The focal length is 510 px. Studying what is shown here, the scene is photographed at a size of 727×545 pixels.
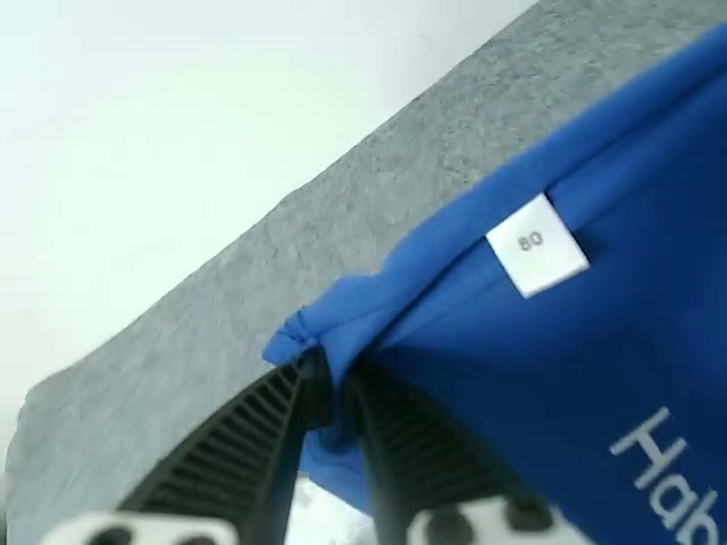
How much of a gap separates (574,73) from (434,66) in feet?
0.339

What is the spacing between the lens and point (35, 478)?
1.551 feet

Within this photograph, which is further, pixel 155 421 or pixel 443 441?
pixel 155 421

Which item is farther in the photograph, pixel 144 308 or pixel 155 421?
pixel 144 308

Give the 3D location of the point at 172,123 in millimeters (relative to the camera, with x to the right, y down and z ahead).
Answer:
(-131, -105, 358)

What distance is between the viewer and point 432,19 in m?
0.362

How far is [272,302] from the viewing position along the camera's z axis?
40.1 centimetres

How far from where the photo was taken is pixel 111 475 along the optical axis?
420mm

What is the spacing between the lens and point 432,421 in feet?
0.332

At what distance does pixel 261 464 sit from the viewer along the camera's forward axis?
0.296 ft

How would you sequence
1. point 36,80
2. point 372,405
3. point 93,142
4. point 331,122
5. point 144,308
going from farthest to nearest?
1. point 144,308
2. point 331,122
3. point 93,142
4. point 36,80
5. point 372,405

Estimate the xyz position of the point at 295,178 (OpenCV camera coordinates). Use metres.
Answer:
(-0.054, -0.080, 0.429)

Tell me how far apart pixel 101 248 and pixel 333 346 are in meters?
0.359

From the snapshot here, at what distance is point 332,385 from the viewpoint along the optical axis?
0.400 feet

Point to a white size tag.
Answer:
(534, 243)

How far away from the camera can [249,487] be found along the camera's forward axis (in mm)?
85

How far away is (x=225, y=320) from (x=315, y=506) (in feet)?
0.585

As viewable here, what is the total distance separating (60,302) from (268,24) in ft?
0.986
